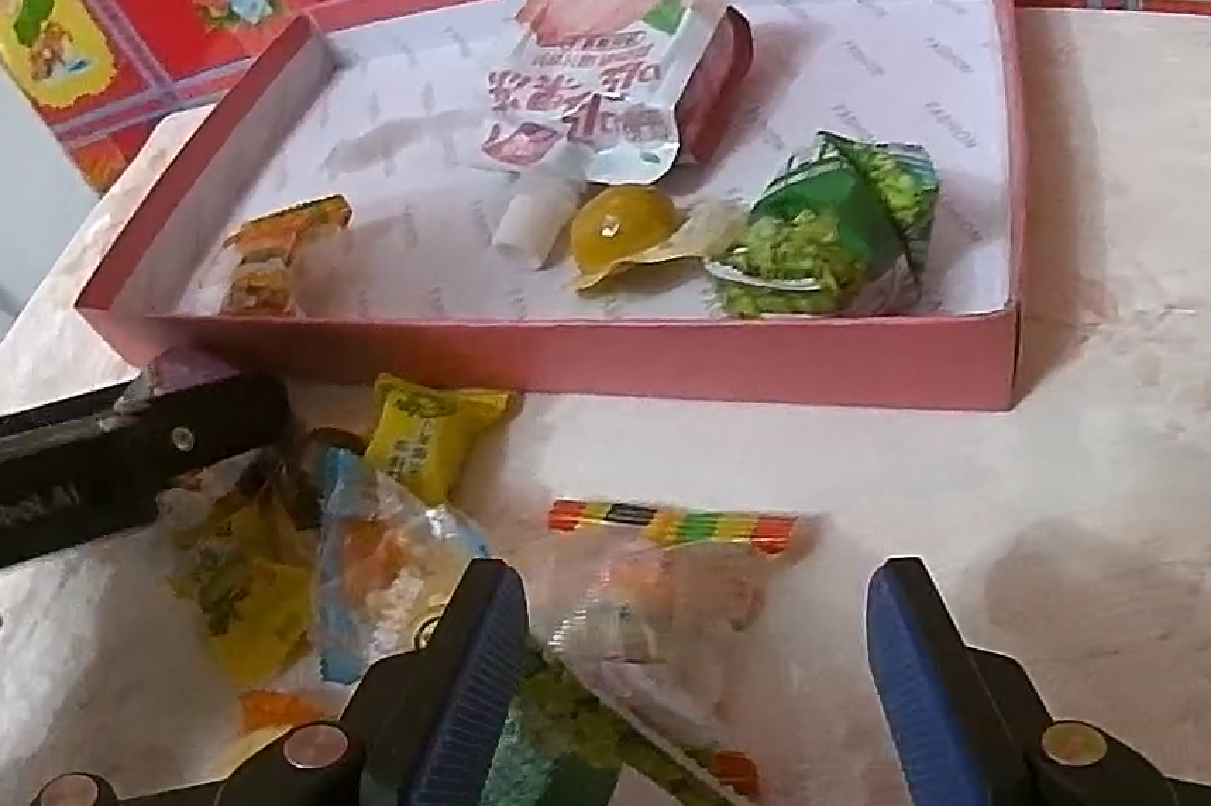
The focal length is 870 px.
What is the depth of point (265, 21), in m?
0.338
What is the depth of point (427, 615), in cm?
14.3
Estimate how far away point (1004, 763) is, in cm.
7.3
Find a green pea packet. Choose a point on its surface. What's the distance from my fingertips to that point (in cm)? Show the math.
Where the fingertips would meet: pixel (708, 590), depth ≈ 12.9 cm
Green pea packet: pixel (836, 233), depth ≈ 16.4 cm
Ahead = object depth − fingertip depth = 16.4 − 12.9 = 3.5 cm
Right of the fingertips ≈ 2.5 cm
Down from the fingertips ≈ -5.9 cm
Total distance = √(ahead² + right² + down²) = √(3.5² + 2.5² + (-5.9)²) = 7.3 cm
